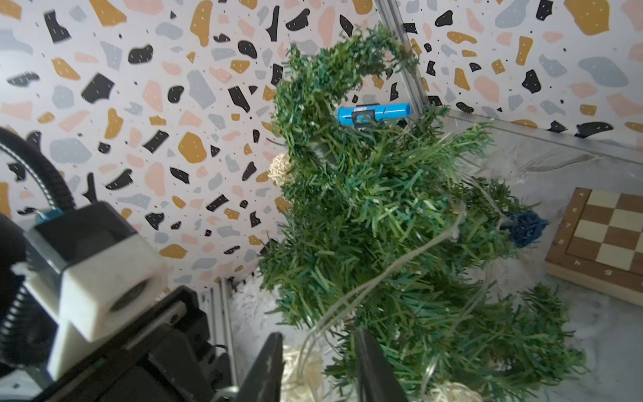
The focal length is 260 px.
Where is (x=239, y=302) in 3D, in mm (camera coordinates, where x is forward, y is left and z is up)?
(645, 199, -230)

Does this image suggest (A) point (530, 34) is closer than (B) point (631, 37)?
No

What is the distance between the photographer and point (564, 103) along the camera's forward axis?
44.7cm

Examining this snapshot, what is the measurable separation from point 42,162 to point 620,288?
0.500 metres

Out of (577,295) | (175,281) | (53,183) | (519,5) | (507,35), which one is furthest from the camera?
(175,281)

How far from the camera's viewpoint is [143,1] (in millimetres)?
465

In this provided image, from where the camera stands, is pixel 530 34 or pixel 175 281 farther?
pixel 175 281

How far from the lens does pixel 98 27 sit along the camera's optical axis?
45.7cm

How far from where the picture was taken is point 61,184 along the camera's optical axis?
0.130 meters

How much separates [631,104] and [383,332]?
0.494 metres

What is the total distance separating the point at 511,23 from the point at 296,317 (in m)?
0.546

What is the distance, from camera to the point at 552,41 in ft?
1.314

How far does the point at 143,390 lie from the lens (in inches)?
5.12

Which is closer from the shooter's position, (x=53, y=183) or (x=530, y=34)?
(x=53, y=183)

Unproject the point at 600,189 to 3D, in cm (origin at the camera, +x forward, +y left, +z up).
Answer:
(37.9, -40.0, 1.5)

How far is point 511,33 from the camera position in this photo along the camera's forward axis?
0.441m

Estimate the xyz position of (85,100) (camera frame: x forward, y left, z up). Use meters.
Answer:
(0.489, 0.446, 0.177)

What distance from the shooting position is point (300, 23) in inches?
22.43

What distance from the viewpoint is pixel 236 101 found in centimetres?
58.5

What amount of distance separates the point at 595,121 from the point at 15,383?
70.9 centimetres

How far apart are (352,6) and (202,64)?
0.355 metres

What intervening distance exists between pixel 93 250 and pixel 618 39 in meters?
0.573

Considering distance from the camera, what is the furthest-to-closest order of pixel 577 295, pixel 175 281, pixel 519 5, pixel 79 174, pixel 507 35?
1. pixel 175 281
2. pixel 79 174
3. pixel 507 35
4. pixel 519 5
5. pixel 577 295
